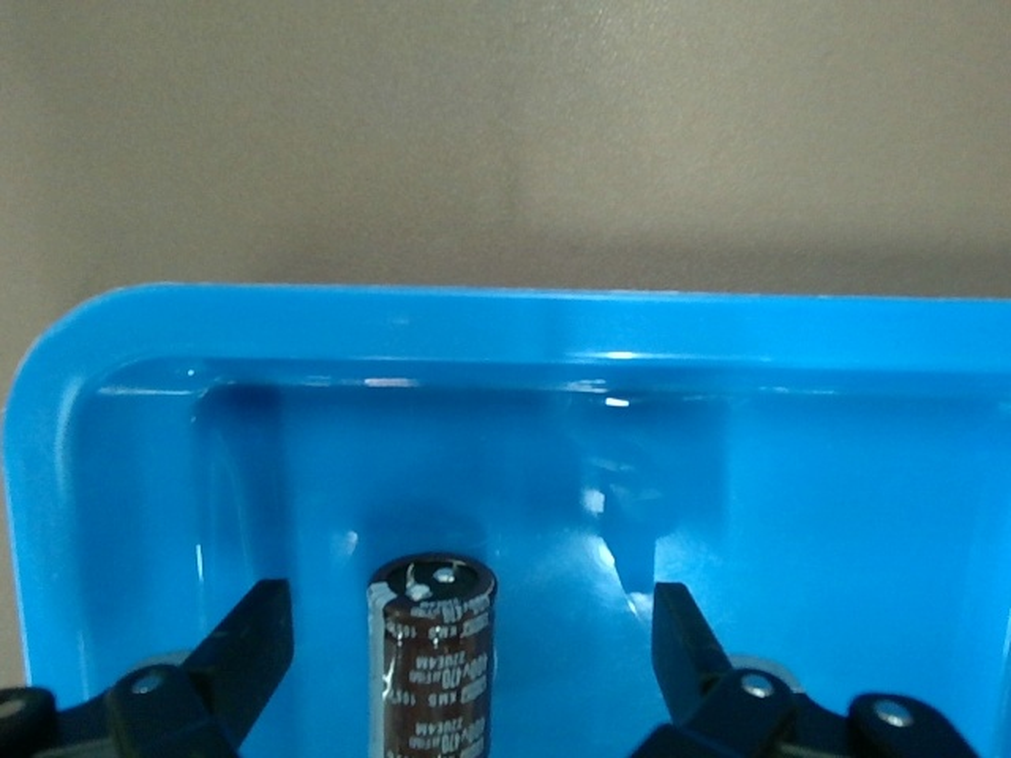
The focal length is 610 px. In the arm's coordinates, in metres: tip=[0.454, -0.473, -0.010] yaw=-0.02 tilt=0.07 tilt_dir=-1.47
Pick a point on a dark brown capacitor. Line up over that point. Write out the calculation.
Dark brown capacitor: pixel (433, 657)
Going straight down, the gripper lands at: (472, 617)
Offset right in the image ≈ -0.006 m
Offset up in the image ≈ 0.008 m (as if seen from straight overhead; perspective puts the point's pixel below the landing spot)
Image right, in the arm's axes = (cos(yaw), sin(yaw)) = (cos(-0.02), sin(-0.02)) = (1.000, -0.020)
Image up, in the arm's axes = (-sin(yaw), cos(yaw)) = (0.020, 1.000)
Move = offset right * image right + offset up * image up = -0.006 * (1.000, -0.020) + 0.008 * (0.020, 1.000) = (-0.006, 0.008) m
Target = tip + move = (0.454, -0.473) + (-0.006, 0.008) = (0.448, -0.465) m
Length of the move = sqrt((-0.006)^2 + 0.008^2) = 0.010 m
Lined up to begin with (within 0.02 m)? 0.010 < 0.02, so yes
